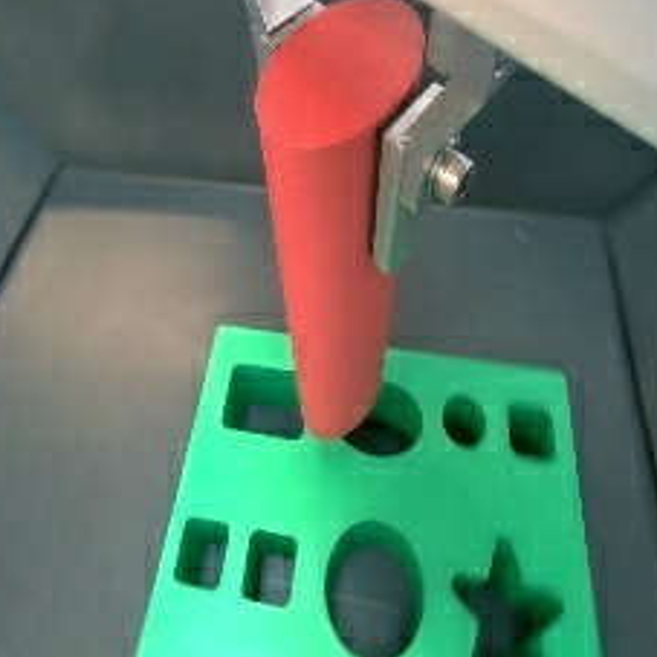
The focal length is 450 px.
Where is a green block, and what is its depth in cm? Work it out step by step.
Position in the image: (481, 487)
Endpoints: (177, 493), (577, 493)
Span in pixels = 577 - 177 = 400 px
True span ≈ 23.1 cm
Distance = focal length × true span / span in pixels = 450 × 23.1 / 400 = 26.0 cm
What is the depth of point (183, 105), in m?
0.41
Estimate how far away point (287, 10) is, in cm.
12.5
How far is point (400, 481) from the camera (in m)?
0.26
